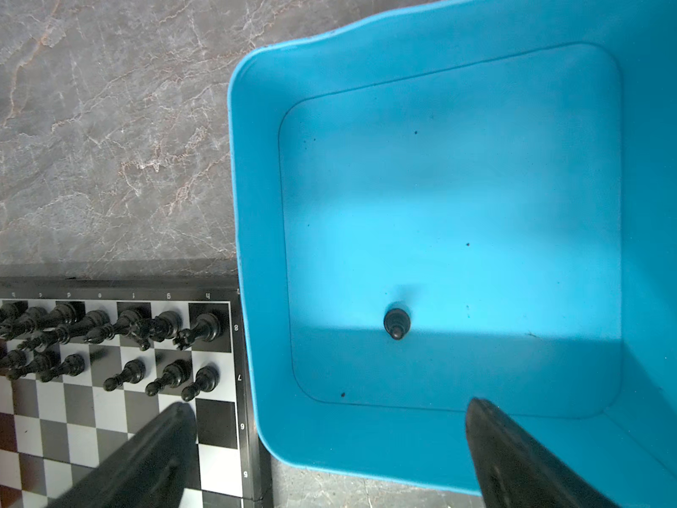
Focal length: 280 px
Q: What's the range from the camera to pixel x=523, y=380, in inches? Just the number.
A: 6.4
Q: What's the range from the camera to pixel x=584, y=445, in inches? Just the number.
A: 5.6
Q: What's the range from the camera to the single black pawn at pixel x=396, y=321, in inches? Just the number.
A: 6.4
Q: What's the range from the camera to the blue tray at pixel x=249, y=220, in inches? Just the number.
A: 5.6
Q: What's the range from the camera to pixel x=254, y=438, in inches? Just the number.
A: 7.5
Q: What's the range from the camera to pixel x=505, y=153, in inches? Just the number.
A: 6.2
